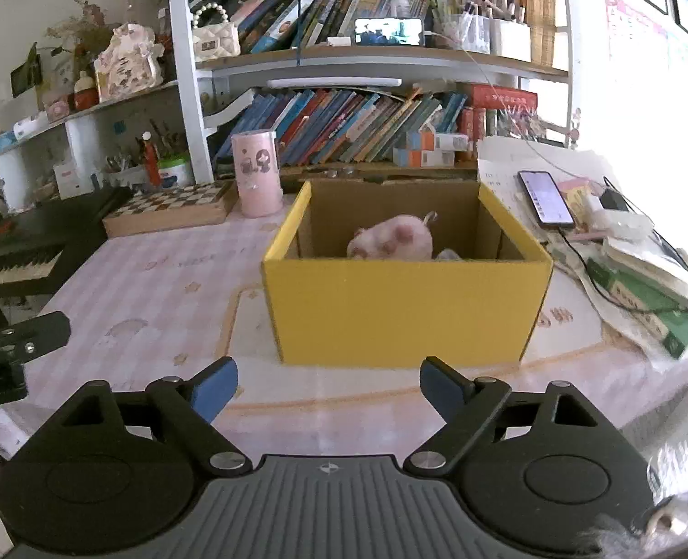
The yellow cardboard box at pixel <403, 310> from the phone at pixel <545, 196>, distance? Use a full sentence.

In the real scene, the yellow cardboard box at pixel <403, 310> and the phone at pixel <545, 196> are separated by 46.0 cm, point to point.

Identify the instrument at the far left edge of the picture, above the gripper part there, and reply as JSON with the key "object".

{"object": "piano keyboard"}

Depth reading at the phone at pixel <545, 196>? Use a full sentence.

The distance from the camera to the phone at pixel <545, 196> is 54.2 cm.

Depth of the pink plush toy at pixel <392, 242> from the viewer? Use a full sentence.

Measured from the camera, the pink plush toy at pixel <392, 242> is 40.2 cm away.

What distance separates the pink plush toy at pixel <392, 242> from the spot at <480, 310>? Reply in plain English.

Straight-line distance, the pink plush toy at pixel <392, 242> to the spot at <480, 310>: 16.0 cm.

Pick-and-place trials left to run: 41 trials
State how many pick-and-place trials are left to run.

There are 41 trials left to run.

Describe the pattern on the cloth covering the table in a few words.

pink and white checks

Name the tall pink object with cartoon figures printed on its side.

a pink cup or tumbler

